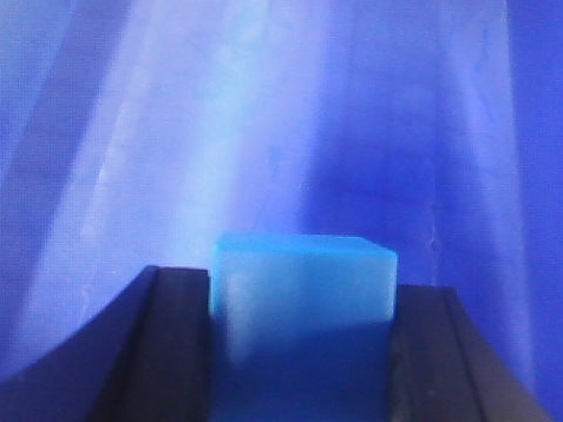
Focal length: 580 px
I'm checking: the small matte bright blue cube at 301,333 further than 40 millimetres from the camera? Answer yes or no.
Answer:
Yes
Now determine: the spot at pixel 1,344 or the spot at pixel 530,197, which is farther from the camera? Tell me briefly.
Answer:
The spot at pixel 530,197 is the more distant one.
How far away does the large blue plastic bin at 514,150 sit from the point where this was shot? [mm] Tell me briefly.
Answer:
Close to 389 millimetres.
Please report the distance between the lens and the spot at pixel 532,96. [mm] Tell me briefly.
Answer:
I'd estimate 383 millimetres.
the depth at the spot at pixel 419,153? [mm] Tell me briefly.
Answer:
Looks like 377 millimetres.
